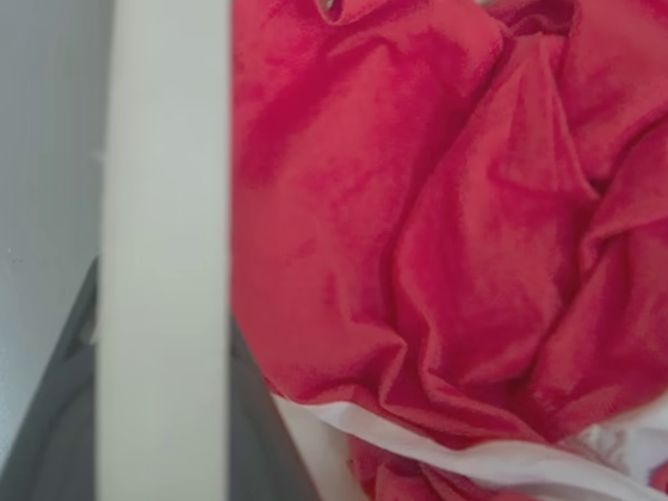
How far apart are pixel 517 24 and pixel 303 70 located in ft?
0.251

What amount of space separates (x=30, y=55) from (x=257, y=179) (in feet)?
0.323

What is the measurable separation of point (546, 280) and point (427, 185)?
0.045m

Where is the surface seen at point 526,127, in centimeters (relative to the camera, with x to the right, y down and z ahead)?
(6.0, -4.0, 20.7)

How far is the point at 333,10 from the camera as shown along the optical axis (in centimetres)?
19.5

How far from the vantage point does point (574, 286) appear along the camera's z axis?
20.8 cm

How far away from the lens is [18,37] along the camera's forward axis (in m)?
0.190

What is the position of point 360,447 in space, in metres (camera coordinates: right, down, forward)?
(0.007, 0.065, 0.212)

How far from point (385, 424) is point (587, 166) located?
0.335 ft

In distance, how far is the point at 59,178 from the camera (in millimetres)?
203

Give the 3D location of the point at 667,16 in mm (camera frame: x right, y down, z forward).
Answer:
(106, -77, 216)

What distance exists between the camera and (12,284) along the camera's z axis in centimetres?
19.9

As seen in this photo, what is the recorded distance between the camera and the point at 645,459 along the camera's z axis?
19.6 cm

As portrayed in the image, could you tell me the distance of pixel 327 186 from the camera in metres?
0.205

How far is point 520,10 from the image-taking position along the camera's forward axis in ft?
0.716

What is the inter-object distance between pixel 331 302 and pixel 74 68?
0.127 metres

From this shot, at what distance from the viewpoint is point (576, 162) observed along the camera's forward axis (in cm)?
20.5

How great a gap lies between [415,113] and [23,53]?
5.68 inches
